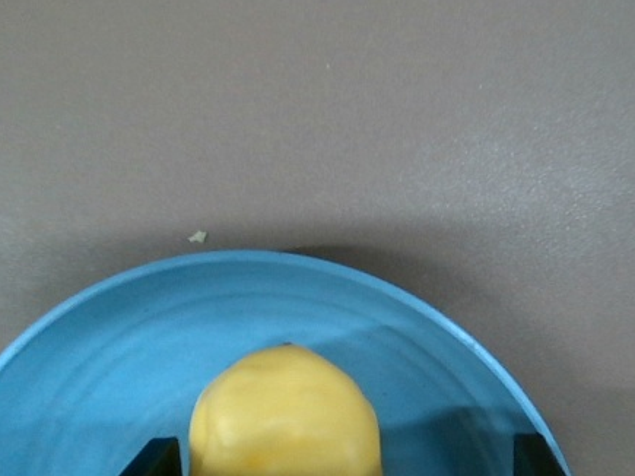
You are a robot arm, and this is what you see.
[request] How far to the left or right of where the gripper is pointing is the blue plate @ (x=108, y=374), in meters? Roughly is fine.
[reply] 0.08 m left
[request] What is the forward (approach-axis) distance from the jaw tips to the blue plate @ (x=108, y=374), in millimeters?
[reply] about 15 mm
